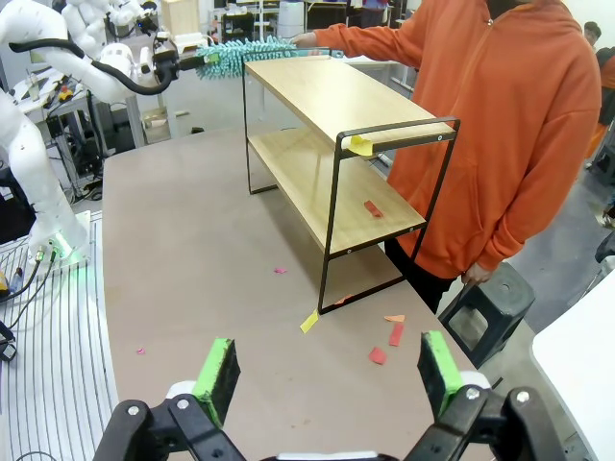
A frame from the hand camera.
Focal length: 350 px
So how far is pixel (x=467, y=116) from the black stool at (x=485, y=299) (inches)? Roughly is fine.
25in

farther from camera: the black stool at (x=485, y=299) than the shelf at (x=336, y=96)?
yes

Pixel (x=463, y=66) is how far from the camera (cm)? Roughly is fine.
49cm

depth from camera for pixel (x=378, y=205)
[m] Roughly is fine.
0.58m

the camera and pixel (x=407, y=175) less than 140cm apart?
yes

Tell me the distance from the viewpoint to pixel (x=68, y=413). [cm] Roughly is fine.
59cm

